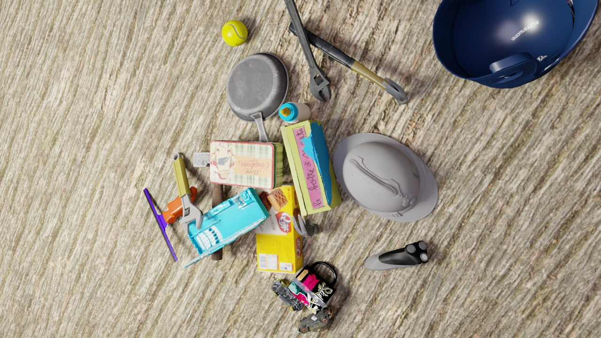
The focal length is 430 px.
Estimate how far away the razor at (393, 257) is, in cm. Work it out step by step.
Edge pixels: (365, 265), (427, 251)
Physical span across the line of sight ≈ 15.3 cm
Span in pixels = √((427 − 365)² + (265 − 251)²) = 64 px
Distance from the camera = focal length × physical span / span in pixels = 430 × 15.3 / 64 = 102.8 cm
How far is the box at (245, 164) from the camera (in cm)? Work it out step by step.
Edge pixels: (208, 162), (283, 165)
Physical span across the line of sight ≈ 18.6 cm
Span in pixels = √((283 − 208)² + (165 − 162)²) = 75 px
Distance from the camera = focal length × physical span / span in pixels = 430 × 18.6 / 75 = 106.6 cm
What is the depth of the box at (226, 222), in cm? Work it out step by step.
Edge pixels: (185, 264), (269, 214)
Physical span across the line of sight ≈ 24.4 cm
Span in pixels = √((269 − 185)² + (264 − 214)²) = 98 px
Distance from the camera = focal length × physical span / span in pixels = 430 × 24.4 / 98 = 107.1 cm
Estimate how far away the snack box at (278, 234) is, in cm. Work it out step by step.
Edge pixels: (284, 184), (288, 273)
Physical span across the line of sight ≈ 23.3 cm
Span in pixels = √((288 − 284)² + (273 − 184)²) = 89 px
Distance from the camera = focal length × physical span / span in pixels = 430 × 23.3 / 89 = 112.6 cm
